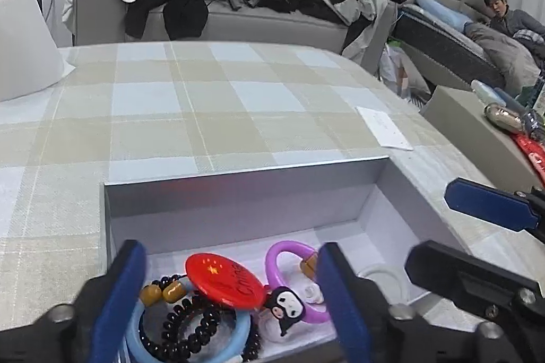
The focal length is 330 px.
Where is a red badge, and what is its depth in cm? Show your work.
Pixel: (224, 282)
Edge pixels: (185, 266), (265, 296)
Size in pixels = sqrt((265 - 185)**2 + (296 - 266)**2) = 85 px
Actual size ~ 4.1 cm
Distance = focal length * actual size / size in pixels = 330 * 4.1 / 85 = 15.9 cm
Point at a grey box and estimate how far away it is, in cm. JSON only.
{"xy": [362, 205], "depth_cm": 22.9}
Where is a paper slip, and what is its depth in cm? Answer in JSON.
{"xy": [377, 121], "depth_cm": 38.5}
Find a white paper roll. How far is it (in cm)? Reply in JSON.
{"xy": [11, 54], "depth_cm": 28.7}
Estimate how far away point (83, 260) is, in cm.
18.2
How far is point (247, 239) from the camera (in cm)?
21.1
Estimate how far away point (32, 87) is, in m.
0.323
